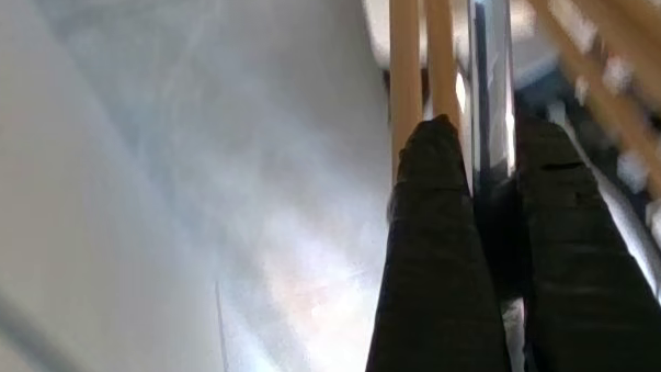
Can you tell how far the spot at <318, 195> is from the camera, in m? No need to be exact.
1.06 meters from the camera.
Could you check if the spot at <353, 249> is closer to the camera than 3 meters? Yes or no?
yes
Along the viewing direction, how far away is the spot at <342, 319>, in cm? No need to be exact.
About 129 centimeters.
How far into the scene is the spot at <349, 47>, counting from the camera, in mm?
It's roughly 879 millimeters from the lens.
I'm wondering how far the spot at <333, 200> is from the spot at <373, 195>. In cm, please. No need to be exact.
It's about 6 centimeters.
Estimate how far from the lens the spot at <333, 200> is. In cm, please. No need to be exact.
108 centimeters from the camera.
